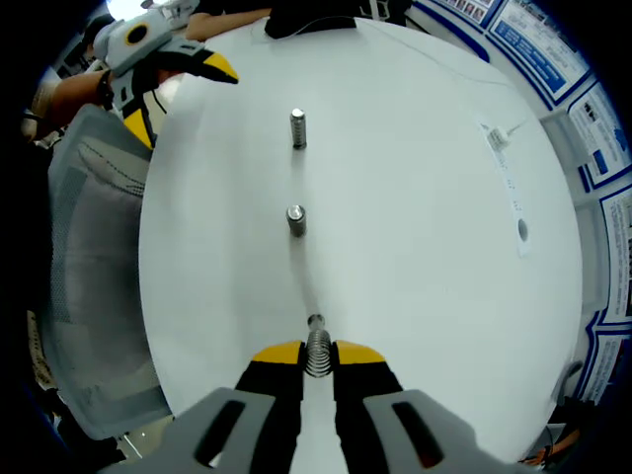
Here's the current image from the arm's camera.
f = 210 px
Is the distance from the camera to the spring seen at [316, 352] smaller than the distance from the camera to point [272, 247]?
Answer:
Yes.
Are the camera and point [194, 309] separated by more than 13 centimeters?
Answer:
Yes.
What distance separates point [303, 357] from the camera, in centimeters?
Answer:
9.1
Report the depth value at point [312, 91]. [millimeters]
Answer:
242
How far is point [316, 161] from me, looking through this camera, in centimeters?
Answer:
22.2
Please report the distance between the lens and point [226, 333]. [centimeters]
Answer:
18.6
